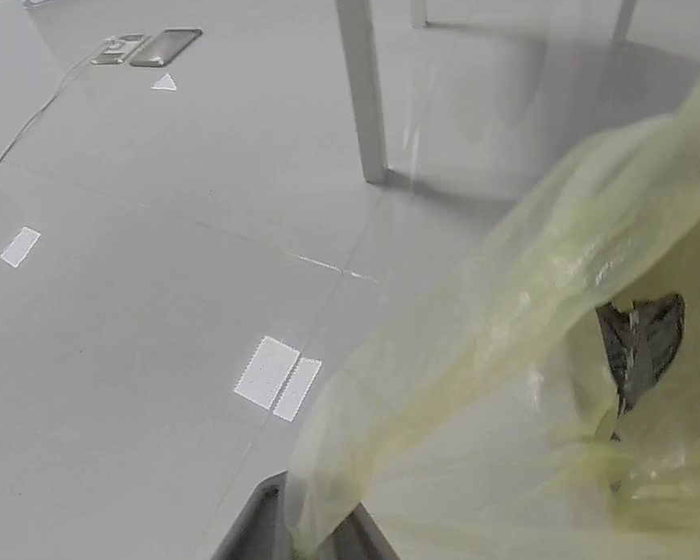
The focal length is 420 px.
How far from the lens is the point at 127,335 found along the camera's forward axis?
1.362 ft

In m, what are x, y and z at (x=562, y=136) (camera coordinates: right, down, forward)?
(0.264, -0.171, 0.473)

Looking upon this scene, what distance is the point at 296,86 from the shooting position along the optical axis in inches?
23.52

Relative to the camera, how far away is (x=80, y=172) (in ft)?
1.901

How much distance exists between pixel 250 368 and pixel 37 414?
26.2 cm

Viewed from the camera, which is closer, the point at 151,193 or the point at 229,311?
the point at 229,311

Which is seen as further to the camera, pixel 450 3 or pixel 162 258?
pixel 450 3

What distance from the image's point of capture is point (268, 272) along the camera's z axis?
1.415ft

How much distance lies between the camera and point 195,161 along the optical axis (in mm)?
542

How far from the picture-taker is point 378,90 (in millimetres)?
384

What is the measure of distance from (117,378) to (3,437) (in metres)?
0.171

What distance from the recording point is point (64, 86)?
758 millimetres

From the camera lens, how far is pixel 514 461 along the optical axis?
0.837ft

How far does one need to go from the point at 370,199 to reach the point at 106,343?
33.7 centimetres

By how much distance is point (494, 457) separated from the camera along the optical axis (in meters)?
0.259

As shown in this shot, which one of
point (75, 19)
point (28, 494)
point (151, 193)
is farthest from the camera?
point (75, 19)

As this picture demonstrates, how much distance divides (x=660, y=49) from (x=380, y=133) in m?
0.546

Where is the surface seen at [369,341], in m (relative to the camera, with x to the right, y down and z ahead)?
(0.017, 0.054, 0.374)

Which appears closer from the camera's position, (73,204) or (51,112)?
(73,204)

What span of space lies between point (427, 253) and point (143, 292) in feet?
1.036

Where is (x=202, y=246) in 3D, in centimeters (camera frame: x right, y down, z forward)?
(-17.0, -3.8, 46.3)

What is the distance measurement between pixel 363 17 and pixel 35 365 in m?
0.514

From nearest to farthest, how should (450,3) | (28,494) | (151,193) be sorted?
(28,494) → (151,193) → (450,3)
